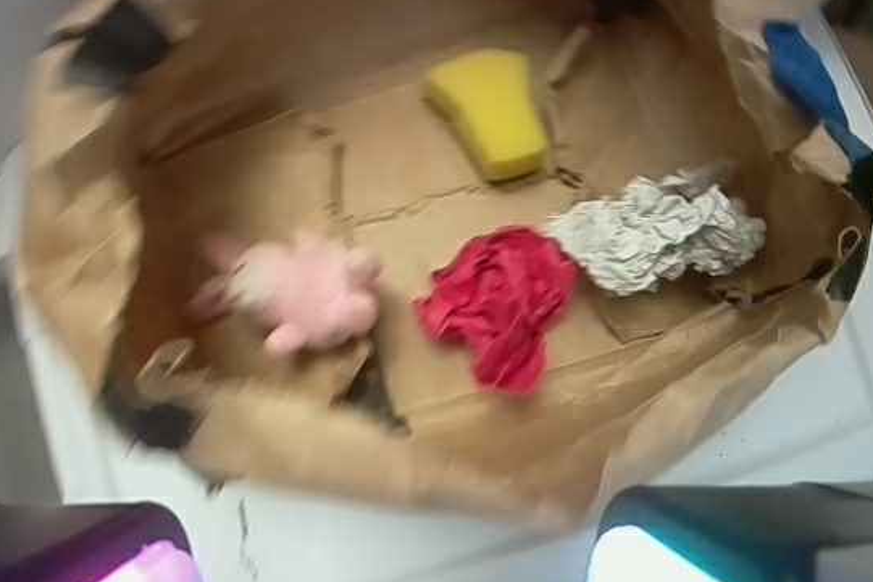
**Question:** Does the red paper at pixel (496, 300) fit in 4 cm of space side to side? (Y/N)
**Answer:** N.

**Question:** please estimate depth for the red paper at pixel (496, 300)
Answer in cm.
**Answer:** 20.6 cm.

